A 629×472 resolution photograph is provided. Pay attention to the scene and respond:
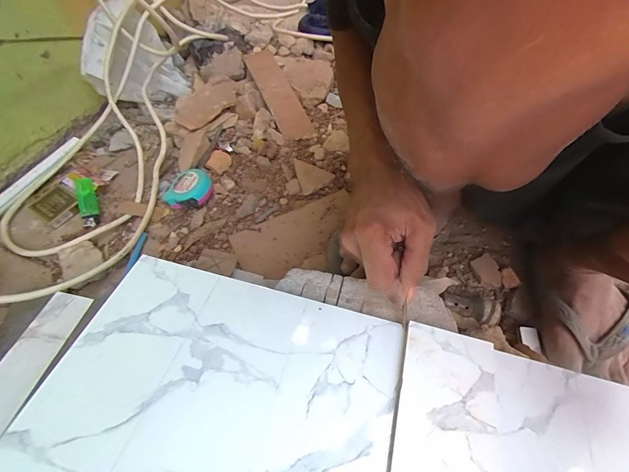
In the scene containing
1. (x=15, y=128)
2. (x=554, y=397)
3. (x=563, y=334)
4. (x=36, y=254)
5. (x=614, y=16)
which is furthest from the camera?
(x=15, y=128)

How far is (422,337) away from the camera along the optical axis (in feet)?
0.875

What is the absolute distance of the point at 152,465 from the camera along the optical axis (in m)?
0.222

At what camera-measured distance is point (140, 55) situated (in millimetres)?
640

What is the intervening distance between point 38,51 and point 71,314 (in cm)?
40.5

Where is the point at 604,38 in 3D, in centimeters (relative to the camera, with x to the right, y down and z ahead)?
(6.9, -4.7, 7.5)

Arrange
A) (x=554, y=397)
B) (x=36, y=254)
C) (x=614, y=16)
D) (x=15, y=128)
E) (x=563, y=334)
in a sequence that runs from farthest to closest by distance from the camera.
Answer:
1. (x=15, y=128)
2. (x=36, y=254)
3. (x=563, y=334)
4. (x=554, y=397)
5. (x=614, y=16)

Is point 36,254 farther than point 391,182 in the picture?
Yes

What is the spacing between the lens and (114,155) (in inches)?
23.63

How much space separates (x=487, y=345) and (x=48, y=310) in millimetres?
452

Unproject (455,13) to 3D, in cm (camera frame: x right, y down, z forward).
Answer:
(3.9, -6.1, 8.7)

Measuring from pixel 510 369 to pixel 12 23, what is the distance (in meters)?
0.761

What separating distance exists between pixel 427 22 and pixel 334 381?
0.795 ft

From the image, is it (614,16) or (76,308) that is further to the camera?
(76,308)

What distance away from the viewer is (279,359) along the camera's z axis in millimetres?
267

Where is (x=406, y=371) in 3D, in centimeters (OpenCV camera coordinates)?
(7.3, 10.7, 25.1)

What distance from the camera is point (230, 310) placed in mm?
294

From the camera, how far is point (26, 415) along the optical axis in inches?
9.48

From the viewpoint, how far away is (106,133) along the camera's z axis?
64.2 cm

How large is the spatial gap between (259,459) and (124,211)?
433mm

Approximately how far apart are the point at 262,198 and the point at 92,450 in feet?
1.188

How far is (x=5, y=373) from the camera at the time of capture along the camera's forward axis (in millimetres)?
314

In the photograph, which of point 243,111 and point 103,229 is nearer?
point 103,229
